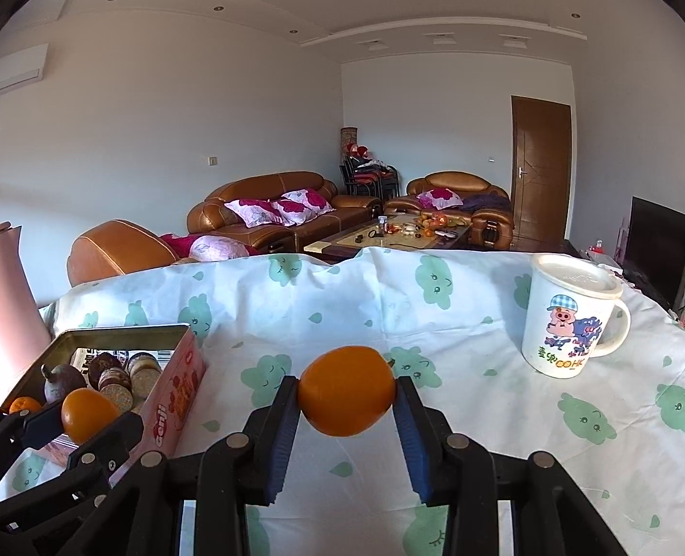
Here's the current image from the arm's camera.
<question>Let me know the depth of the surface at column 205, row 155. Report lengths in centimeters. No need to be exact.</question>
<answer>249 centimeters</answer>
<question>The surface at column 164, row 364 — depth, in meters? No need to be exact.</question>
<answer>0.25 meters</answer>
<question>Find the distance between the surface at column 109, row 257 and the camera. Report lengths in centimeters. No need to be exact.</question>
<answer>96 centimeters</answer>
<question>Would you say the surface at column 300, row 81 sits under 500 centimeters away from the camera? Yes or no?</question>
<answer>yes</answer>
